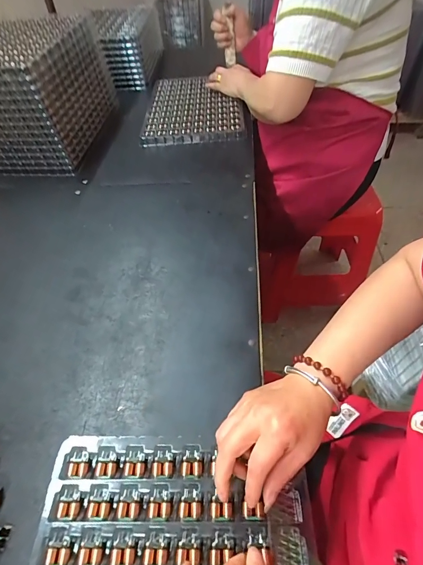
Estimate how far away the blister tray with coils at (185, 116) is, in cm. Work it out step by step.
Endpoints: (141, 128), (244, 121)
True span ≈ 27.1 cm
Apparent span = √((244 - 141)² + (128 - 121)²) = 103 px
Focal length ≈ 320 px
Distance = focal length × true span / apparent span = 320 × 27.1 / 103 = 84.2 cm
